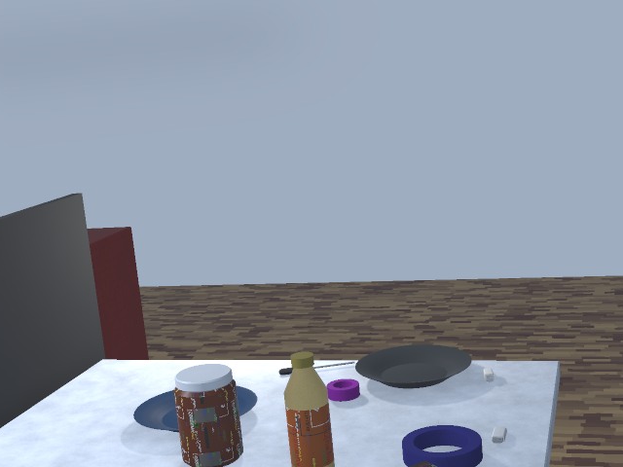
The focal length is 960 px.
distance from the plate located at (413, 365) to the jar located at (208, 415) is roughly 0.47 m
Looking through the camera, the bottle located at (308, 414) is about 1.24 m away.
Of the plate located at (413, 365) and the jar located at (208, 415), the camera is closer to the jar.
